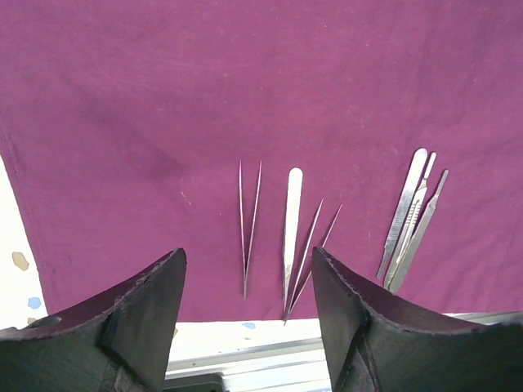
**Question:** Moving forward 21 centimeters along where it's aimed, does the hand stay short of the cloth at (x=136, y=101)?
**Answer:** no

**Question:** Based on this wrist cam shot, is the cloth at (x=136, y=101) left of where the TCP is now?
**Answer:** yes

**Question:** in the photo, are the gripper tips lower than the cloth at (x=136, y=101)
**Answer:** yes

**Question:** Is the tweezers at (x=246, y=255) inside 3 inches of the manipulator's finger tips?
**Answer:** no

